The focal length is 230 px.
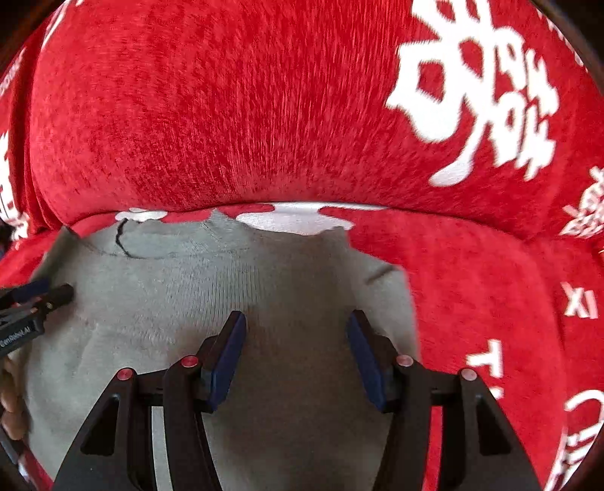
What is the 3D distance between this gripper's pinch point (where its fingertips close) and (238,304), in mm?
38

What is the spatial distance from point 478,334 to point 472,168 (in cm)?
12.4

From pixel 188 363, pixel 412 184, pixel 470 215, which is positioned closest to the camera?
pixel 188 363

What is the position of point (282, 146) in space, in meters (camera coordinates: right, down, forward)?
(-0.009, -0.073, 0.142)

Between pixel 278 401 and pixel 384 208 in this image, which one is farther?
pixel 384 208

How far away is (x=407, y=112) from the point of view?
11.1 cm

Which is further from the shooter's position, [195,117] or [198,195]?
[198,195]

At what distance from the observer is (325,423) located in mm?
93

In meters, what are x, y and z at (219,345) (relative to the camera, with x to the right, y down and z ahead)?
(-0.032, 0.037, 0.088)

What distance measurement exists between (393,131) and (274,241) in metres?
0.113

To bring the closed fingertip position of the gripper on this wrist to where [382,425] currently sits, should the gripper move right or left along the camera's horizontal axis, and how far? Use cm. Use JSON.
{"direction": "right", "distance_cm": 4.3}

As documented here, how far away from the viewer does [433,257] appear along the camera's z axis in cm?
17.2

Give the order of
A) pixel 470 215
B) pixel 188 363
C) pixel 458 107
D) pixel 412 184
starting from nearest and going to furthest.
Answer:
1. pixel 188 363
2. pixel 458 107
3. pixel 412 184
4. pixel 470 215

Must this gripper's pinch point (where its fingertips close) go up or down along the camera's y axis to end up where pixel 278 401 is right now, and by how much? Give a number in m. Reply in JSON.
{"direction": "down", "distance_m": 0.035}

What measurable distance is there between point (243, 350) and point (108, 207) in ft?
0.820

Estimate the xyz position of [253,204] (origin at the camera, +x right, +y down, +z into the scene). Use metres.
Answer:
(-0.040, -0.049, 0.213)

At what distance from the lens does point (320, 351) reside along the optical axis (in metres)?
0.116

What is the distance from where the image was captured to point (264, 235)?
17.4cm

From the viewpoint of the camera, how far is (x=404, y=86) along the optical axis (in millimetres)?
98

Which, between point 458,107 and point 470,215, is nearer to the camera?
point 458,107

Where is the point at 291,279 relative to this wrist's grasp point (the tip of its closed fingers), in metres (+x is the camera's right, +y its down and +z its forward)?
(-0.004, -0.023, 0.017)

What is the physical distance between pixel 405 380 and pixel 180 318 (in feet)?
0.428

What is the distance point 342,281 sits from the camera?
0.463 feet

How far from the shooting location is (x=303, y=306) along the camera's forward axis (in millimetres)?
134

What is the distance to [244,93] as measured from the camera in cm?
11.3

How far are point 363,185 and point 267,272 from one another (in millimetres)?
98

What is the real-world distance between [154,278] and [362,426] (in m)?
0.171
